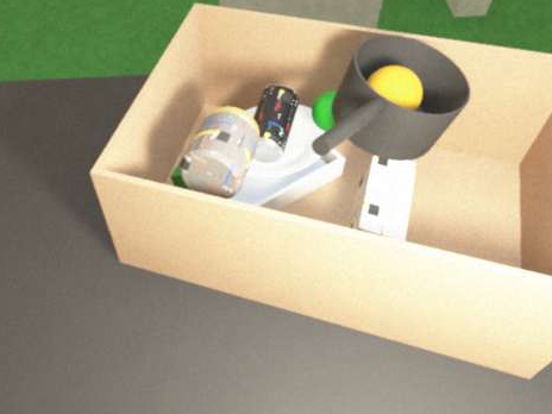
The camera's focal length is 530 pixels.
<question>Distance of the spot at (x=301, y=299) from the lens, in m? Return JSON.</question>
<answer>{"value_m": 0.759}</answer>
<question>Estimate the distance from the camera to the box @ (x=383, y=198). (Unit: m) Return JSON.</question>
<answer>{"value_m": 0.813}</answer>
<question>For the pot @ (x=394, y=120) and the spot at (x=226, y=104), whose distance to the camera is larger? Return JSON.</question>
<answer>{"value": "spot at (x=226, y=104)"}</answer>
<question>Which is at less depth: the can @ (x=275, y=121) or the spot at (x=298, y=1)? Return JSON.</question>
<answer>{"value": "can @ (x=275, y=121)"}</answer>
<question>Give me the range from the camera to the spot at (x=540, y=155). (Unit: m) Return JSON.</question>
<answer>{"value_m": 0.898}</answer>
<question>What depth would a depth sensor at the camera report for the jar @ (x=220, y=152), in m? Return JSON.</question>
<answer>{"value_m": 0.667}</answer>
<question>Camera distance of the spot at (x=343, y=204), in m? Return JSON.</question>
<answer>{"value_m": 0.919}</answer>
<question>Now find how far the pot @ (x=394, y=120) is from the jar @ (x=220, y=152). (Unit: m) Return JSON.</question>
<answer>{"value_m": 0.244}</answer>
